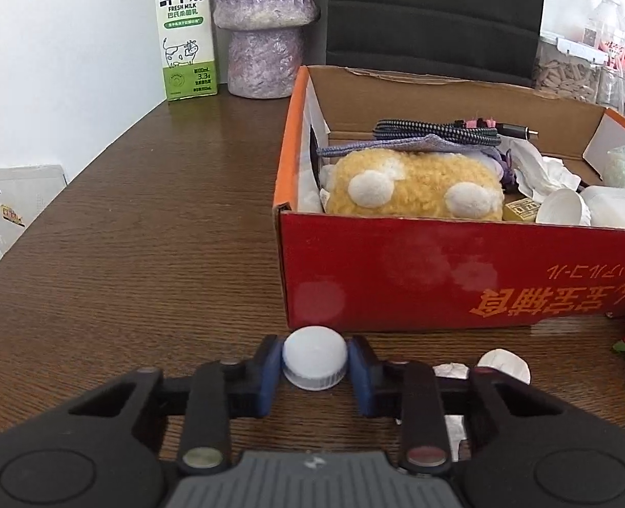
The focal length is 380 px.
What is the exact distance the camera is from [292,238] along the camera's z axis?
139 mm

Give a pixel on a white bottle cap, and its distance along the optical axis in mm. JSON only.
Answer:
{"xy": [315, 357], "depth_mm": 147}

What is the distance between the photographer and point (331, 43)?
39.7cm

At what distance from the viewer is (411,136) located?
8.48 inches

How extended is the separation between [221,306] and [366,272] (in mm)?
85

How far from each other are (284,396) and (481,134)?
0.647ft

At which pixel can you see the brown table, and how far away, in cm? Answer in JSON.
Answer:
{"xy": [140, 237], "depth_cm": 24.0}

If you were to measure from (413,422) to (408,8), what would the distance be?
0.431 metres

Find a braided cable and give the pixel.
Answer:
(425,128)

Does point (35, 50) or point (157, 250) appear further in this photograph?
point (35, 50)

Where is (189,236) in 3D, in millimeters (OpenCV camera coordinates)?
(-80, -12, 241)

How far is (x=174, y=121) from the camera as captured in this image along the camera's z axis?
1.325ft

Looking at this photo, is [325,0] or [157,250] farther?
[325,0]

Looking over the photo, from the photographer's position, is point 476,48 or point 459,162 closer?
point 459,162

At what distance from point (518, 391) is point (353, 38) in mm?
418

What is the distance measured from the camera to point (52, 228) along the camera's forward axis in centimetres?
25.2

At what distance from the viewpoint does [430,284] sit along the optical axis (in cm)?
15.3

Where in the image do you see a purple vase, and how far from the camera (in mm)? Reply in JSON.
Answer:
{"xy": [266, 6], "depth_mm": 361}

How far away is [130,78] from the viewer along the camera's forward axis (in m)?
0.548

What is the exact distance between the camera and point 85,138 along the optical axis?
0.633 meters

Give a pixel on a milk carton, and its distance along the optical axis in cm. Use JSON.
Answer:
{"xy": [184, 16], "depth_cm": 39.7}

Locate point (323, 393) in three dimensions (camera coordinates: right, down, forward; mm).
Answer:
(5, 60, 156)

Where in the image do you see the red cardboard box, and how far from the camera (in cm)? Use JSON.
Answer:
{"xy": [499, 278], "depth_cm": 15.0}
